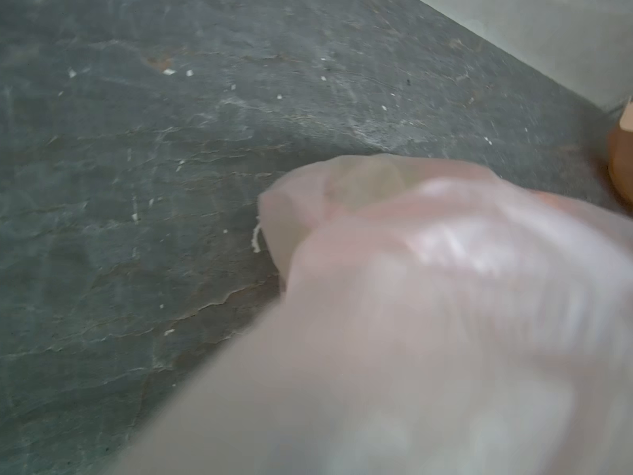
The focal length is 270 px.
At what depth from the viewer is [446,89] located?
1.127 ft

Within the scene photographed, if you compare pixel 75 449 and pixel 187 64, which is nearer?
pixel 75 449

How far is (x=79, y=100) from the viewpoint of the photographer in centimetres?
17.2

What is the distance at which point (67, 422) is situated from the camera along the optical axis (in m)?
0.131

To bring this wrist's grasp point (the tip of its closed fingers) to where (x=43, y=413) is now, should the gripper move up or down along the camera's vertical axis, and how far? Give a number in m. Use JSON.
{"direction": "down", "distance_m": 0.030}

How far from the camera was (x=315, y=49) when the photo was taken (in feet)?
0.883

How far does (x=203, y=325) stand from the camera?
163mm

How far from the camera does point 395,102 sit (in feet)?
0.967

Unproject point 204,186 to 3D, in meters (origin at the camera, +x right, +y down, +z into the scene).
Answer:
(-0.079, -0.034, 0.187)

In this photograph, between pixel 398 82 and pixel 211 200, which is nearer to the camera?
pixel 211 200

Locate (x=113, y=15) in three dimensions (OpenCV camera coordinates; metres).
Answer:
(-0.155, -0.159, 0.197)

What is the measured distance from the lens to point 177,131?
0.626 feet

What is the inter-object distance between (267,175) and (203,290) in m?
0.092

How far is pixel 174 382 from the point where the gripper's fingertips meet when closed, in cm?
10.0

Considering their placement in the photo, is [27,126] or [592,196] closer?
[27,126]

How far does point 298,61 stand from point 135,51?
137 millimetres

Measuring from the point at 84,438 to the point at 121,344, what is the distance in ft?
0.131

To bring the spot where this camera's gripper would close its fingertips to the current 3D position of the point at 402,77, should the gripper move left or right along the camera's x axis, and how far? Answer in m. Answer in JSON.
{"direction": "right", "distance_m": 0.105}

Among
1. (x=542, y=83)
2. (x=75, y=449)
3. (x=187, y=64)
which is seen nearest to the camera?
(x=75, y=449)

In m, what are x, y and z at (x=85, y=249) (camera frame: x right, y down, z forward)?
(-0.132, 0.006, 0.152)

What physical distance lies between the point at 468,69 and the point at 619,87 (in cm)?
46.6

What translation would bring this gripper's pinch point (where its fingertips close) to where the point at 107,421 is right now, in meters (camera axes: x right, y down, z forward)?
(-0.104, 0.039, 0.041)

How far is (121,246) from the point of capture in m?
0.159

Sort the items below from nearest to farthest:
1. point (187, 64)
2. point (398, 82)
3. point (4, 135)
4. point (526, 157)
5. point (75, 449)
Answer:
point (75, 449), point (4, 135), point (187, 64), point (398, 82), point (526, 157)

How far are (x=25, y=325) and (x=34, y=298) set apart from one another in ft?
0.040

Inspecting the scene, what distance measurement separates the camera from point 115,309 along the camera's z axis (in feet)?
0.491

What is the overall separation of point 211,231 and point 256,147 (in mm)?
75
